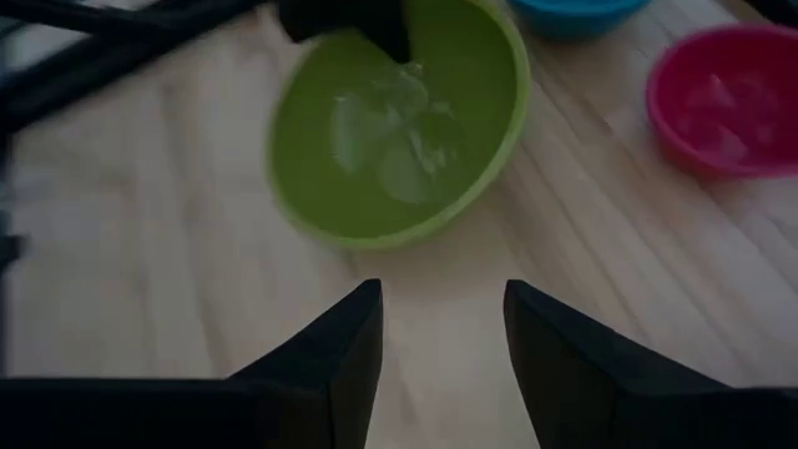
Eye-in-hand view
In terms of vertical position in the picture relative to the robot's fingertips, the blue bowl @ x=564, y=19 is further up.
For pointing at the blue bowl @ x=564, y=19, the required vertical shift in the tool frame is up.
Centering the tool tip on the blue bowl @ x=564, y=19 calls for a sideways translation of 4.3 inches right.
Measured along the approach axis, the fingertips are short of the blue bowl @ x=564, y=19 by 9.4 inches.
